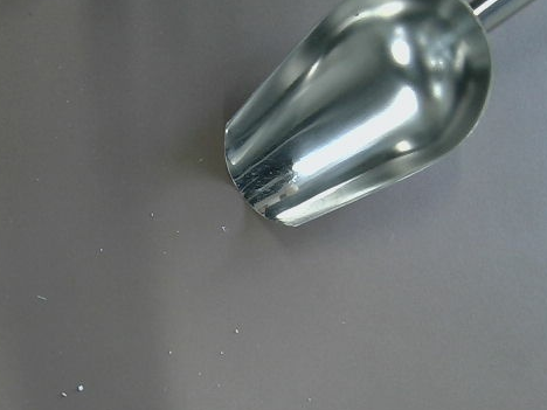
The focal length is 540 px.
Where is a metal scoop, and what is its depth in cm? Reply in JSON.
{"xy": [360, 108], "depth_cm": 29.5}
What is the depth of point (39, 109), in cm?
32.2
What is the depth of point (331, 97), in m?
0.295
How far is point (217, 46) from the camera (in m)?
0.319
